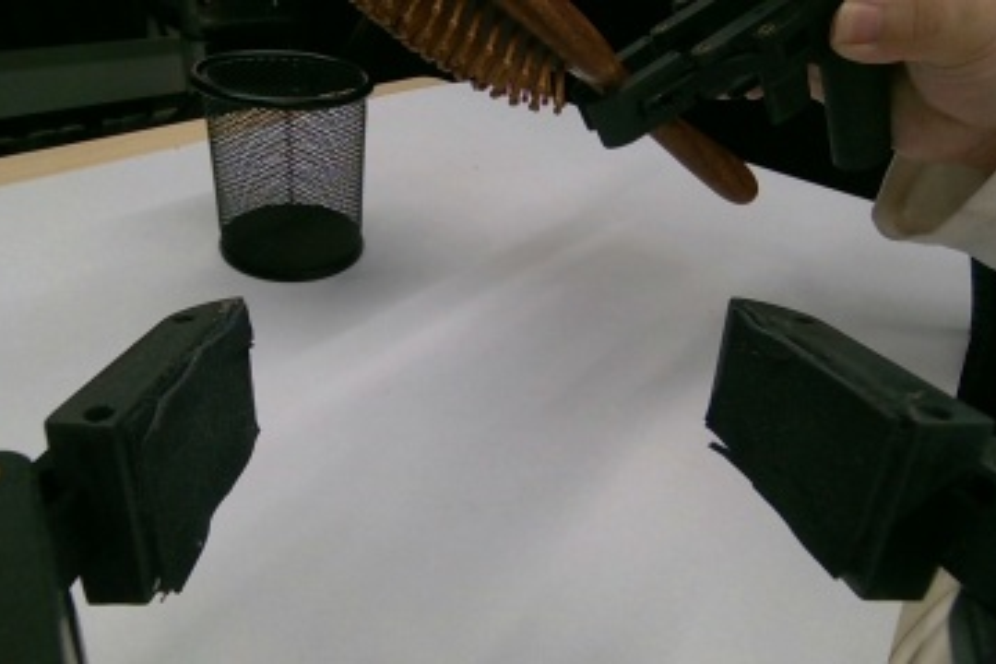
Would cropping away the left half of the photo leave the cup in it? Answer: no
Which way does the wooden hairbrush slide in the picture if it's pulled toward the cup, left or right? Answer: left
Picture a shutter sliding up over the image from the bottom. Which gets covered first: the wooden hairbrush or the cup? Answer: the cup
